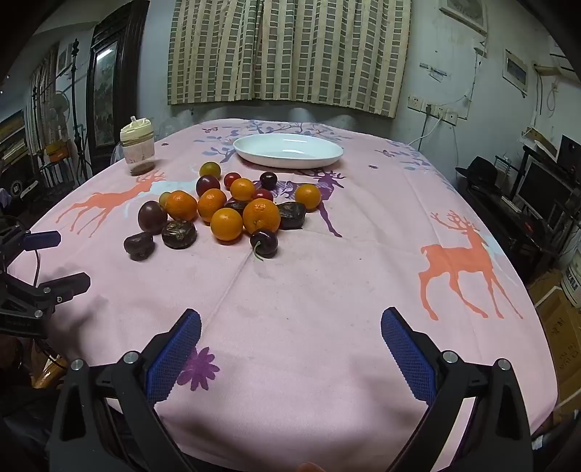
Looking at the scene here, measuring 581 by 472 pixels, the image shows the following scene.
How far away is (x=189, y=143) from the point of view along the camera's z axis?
55.8cm

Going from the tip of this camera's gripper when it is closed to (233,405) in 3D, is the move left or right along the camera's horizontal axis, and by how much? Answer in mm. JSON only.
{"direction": "left", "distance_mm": 38}

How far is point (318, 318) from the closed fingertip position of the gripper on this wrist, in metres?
0.06

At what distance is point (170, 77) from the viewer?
38.49 inches

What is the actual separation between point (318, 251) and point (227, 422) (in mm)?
191

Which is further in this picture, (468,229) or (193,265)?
(468,229)

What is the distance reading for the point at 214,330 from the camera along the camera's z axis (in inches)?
6.21

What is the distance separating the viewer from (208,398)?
111mm

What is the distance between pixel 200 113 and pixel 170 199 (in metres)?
1.35

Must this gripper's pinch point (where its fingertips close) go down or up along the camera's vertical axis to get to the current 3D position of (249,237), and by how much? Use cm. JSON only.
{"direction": "up", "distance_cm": 4.8}

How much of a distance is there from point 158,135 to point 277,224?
1.44 m

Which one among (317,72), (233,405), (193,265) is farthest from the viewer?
(317,72)

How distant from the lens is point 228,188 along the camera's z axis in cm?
34.6

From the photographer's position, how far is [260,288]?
19.8cm

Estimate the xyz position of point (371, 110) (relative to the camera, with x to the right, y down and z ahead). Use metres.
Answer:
(0.417, -0.717, 0.965)

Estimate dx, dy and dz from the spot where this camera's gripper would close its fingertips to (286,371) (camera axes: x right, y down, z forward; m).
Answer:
(-0.005, 0.048, 0.007)

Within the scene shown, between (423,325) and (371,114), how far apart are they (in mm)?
1270

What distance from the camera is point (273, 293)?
0.639 feet

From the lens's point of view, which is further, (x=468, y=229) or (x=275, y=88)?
(x=275, y=88)

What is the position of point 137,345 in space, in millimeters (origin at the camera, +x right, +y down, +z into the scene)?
(-118, 75, 129)

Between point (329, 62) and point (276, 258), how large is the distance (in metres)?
1.18

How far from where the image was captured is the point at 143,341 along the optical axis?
0.13m

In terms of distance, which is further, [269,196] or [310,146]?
[310,146]

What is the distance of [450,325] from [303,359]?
15.1 centimetres

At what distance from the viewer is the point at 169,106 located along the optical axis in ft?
3.90

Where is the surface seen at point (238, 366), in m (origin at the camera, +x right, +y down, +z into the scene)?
(-0.037, 0.081, 0.134)

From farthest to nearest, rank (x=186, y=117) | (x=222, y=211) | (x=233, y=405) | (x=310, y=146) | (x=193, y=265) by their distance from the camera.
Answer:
(x=186, y=117) > (x=310, y=146) > (x=222, y=211) > (x=193, y=265) > (x=233, y=405)
